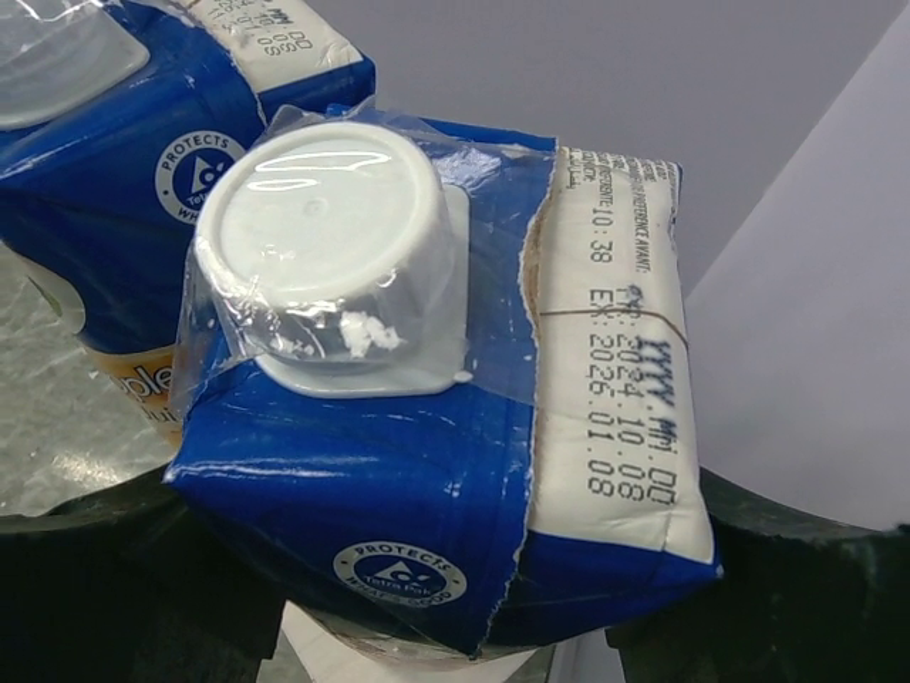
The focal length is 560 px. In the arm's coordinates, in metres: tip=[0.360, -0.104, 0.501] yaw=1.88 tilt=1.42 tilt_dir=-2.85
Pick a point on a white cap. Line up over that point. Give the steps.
White cap: at (327, 245)
Spot straight below the gripper: (445, 408)
Offset right in the picture ≈ -0.019 m
Offset up in the picture ≈ -0.020 m, ignoring height (the point only appears above the landing spot because of the viewpoint)
Picture right, in the arm's axes = (cos(yaw), sin(yaw)) = (cos(1.88), sin(1.88)) = (-0.304, 0.953)
Picture up, in the arm's axes = (-sin(yaw), cos(yaw)) = (-0.953, -0.304)
Move = offset right × picture right + offset up × picture up = -0.019 × (-0.304, 0.953) + (-0.020) × (-0.953, -0.304) = (0.025, -0.012) m
Target = tip + move = (0.360, -0.104) + (0.025, -0.012) = (0.385, -0.116) m
Distance to move = √(0.025² + (-0.012)²) = 0.028 m
Lined up before the move (within 0.02 m)? 0.028 ≥ 0.02, so no
